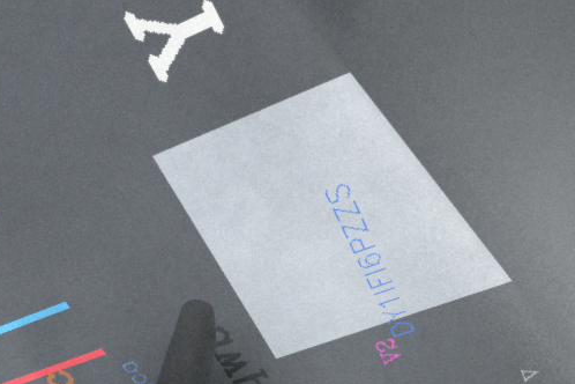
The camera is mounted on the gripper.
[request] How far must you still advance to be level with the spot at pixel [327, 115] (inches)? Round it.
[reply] About 2 inches.
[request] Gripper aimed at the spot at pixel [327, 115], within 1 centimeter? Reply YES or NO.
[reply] NO.
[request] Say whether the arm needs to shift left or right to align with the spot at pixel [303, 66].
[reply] Left.
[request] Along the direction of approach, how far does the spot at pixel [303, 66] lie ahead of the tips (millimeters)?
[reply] About 46 millimeters.
